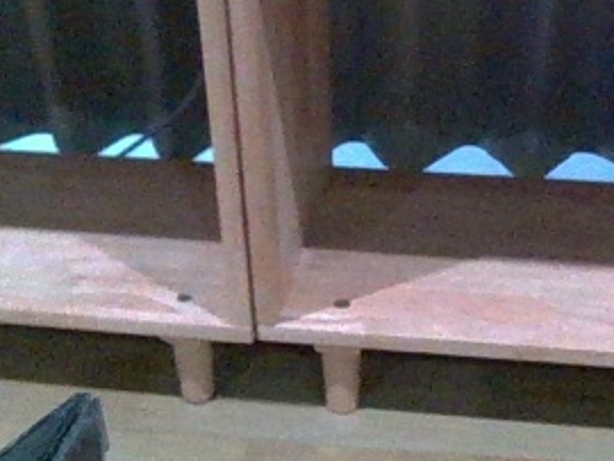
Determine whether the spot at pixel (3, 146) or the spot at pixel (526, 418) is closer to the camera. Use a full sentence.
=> Checking the spot at pixel (3, 146) against the spot at pixel (526, 418), the one with less depth is the spot at pixel (526, 418).
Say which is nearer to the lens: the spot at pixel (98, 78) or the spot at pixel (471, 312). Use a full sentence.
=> In the comparison between the spot at pixel (98, 78) and the spot at pixel (471, 312), the closer to the camera is the spot at pixel (471, 312).
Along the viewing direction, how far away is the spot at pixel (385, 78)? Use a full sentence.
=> The spot at pixel (385, 78) appears at a camera distance of 98.3cm.
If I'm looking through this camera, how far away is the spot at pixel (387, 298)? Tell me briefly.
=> The spot at pixel (387, 298) sits 83.7cm from the camera.
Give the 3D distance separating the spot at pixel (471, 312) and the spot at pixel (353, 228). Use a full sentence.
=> Going straight from the spot at pixel (471, 312) to the spot at pixel (353, 228) covers 17.5cm.
